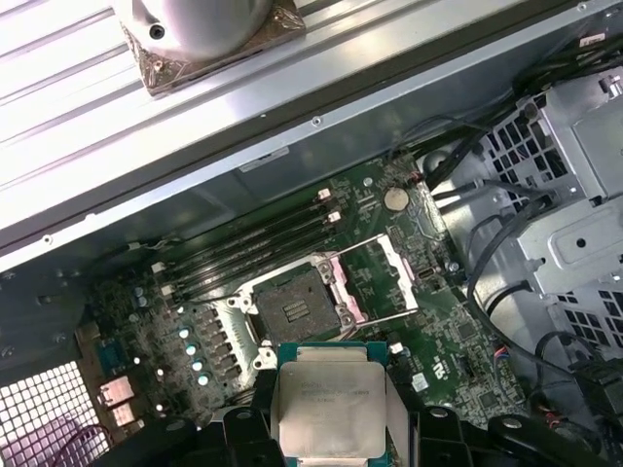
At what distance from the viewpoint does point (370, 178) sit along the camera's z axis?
0.328 m

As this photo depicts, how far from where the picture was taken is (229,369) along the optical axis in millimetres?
315

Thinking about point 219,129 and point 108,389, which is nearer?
point 108,389

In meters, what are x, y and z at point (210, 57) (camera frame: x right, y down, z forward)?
(-0.090, -0.165, 0.351)

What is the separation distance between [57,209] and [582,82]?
1.040 feet

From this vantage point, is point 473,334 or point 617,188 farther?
point 473,334

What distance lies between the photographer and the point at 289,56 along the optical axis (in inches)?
14.28

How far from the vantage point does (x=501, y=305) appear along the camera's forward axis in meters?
0.331

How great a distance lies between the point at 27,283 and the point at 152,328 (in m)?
0.111

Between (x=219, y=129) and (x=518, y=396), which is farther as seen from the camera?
(x=219, y=129)

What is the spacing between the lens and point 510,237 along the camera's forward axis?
25.2 centimetres

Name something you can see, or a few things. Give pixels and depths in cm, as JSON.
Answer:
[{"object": "cpu", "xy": [328, 398], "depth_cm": 15.5}]

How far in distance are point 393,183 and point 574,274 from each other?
14.6 centimetres

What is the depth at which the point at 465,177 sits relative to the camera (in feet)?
1.132

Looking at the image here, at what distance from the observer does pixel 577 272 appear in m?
0.239

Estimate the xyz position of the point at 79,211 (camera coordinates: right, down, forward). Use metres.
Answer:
(-0.108, -0.012, 0.180)

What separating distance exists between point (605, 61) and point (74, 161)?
42.3cm

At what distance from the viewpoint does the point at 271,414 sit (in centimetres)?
12.4
